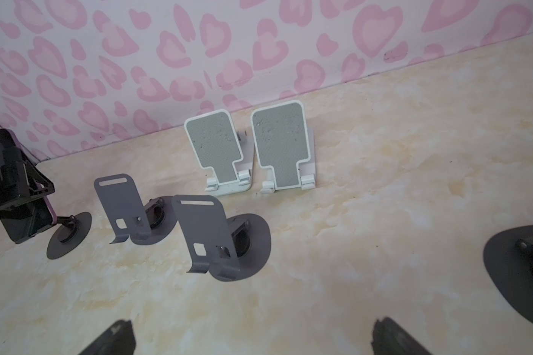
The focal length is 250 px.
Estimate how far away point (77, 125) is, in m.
0.625
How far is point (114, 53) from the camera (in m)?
0.491
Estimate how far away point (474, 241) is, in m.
0.226
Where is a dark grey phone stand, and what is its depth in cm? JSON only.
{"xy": [229, 245], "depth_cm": 24.2}
